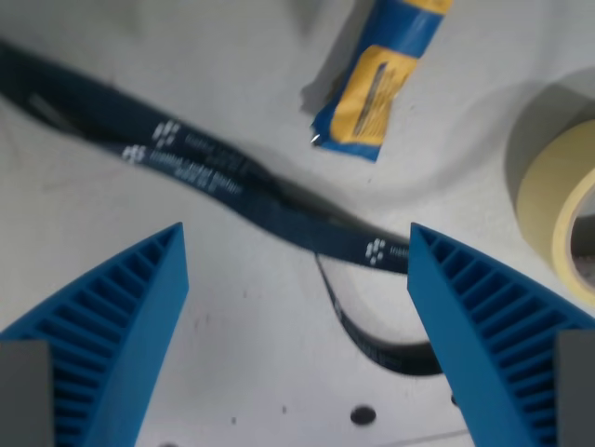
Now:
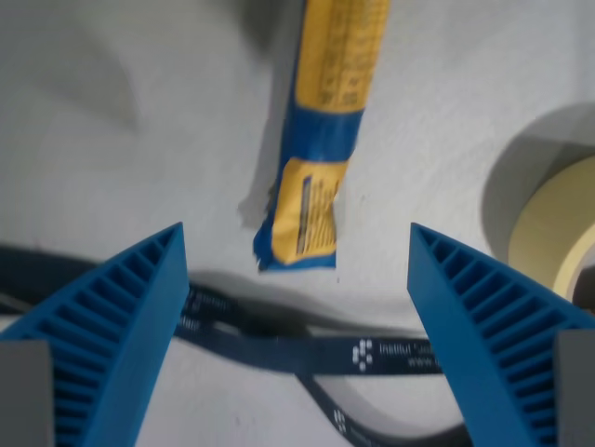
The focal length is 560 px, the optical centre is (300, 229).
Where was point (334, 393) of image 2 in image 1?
[336, 286]
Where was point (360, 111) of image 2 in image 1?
[441, 15]
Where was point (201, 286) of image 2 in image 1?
[249, 157]
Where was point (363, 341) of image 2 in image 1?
[377, 240]
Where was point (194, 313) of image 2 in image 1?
[240, 178]
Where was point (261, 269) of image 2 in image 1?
[316, 144]
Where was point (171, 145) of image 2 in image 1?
[259, 16]
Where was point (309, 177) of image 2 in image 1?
[384, 64]
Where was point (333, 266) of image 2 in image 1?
[373, 161]
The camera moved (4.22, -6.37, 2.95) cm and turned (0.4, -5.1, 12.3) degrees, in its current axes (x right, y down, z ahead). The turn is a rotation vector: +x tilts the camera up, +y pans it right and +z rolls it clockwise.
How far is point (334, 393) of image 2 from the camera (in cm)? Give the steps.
Same point in image 1: (336, 286)
Lens distortion: small
With the camera's turn undone = (336, 286) rotated by (-0.4, 5.1, -12.3) degrees = (398, 276)
Shift in y = 276 − 393 = -117 px
Pixels from centre = 276 − 229 = 47 px
Depth = (focal length × move down − pixels from centre × move ahead) / shift = (560 × (-6.37) − 47 × 2.95) / (-117) = (-3567.2 − 138.65) / (-117) = -3705.85 / (-117) = 31.7 cm
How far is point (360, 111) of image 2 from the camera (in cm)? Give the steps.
Same point in image 1: (441, 15)
Lens distortion: small
With the camera's turn undone = (441, 15) rotated by (-0.4, 5.1, -12.3) degrees = (444, -16)
Shift in y = -16 − 111 = -127 px
Pixels from centre = -16 − 229 = -245 px
Depth = (focal length × move down − pixels from centre × move ahead) / shift = (560 × (-6.37) − (-245) × 2.95) / (-127) = (-3567.2 − (-722.75)) / (-127) = -2844.45 / (-127) = 22.4 cm
